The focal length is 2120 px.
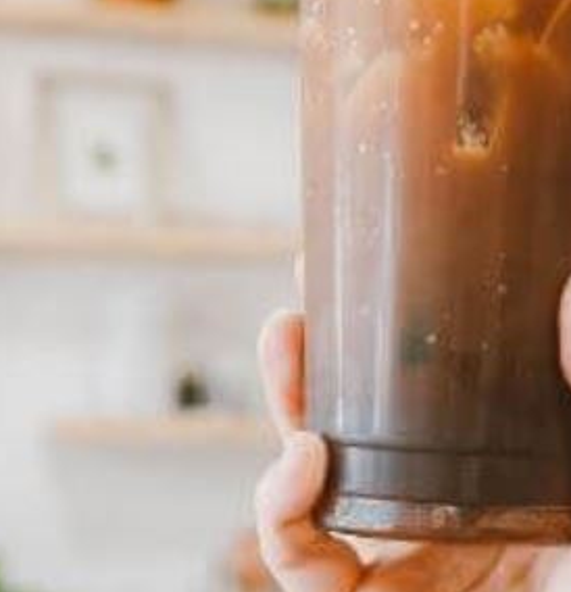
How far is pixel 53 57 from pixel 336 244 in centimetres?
333

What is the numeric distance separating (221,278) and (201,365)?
0.21 m

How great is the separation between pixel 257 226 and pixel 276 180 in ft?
0.41

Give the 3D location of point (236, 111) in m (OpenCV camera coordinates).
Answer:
(-0.11, -0.40, 4.54)

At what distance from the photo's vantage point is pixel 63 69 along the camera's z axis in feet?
14.4

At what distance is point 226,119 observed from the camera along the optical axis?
4.54m

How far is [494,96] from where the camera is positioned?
107cm

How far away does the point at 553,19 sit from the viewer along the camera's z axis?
1083 millimetres

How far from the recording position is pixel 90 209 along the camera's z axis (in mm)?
4291

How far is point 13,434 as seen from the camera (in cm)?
438

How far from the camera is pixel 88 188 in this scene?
431cm

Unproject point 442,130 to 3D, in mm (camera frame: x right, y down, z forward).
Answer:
(81, -85, 1084)

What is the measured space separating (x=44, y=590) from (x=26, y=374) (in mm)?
441

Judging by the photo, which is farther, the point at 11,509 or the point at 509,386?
the point at 11,509

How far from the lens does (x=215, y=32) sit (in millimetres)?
4287

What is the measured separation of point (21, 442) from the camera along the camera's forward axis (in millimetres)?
4384

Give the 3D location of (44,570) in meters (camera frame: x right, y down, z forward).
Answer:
(-0.49, 0.56, 4.39)

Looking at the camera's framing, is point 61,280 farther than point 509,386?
Yes

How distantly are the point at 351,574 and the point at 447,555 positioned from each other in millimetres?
76

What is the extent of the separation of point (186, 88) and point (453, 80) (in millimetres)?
3448

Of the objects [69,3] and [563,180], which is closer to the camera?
[563,180]
